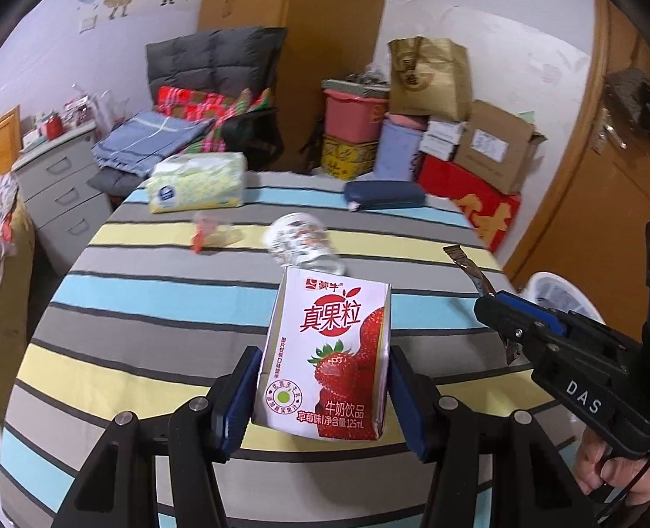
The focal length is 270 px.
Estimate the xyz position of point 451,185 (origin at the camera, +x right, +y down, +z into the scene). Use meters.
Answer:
(0.452, -0.289, 0.856)

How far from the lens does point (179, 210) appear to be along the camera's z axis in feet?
1.022

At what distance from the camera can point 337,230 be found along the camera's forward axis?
1.082 feet

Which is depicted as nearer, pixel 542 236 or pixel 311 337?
pixel 311 337

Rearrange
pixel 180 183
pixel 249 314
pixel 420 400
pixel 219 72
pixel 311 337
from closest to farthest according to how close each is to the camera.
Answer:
pixel 420 400 → pixel 311 337 → pixel 249 314 → pixel 180 183 → pixel 219 72

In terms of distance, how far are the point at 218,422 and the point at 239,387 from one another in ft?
0.054

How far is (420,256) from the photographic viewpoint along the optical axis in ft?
1.038

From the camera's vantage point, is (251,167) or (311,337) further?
(251,167)

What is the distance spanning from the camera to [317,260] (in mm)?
239

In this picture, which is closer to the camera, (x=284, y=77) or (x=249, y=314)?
(x=249, y=314)

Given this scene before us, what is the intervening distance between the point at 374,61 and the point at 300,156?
0.596 m

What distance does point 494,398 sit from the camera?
18.0 cm

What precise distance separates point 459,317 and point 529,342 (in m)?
0.161

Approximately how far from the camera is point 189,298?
0.218 m

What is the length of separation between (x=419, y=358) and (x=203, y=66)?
34.21 inches

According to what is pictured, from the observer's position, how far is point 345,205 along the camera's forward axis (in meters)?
0.377

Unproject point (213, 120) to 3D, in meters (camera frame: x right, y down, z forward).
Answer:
(-0.297, -0.392, 0.600)

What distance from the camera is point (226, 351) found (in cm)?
18.7

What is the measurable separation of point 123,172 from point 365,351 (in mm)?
707

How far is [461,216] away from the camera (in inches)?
16.70

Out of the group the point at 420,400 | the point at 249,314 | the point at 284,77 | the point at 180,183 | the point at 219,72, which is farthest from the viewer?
the point at 284,77

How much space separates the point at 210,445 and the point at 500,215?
3.238ft

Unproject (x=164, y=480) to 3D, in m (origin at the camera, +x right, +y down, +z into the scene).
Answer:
(-0.103, 0.135, 0.103)
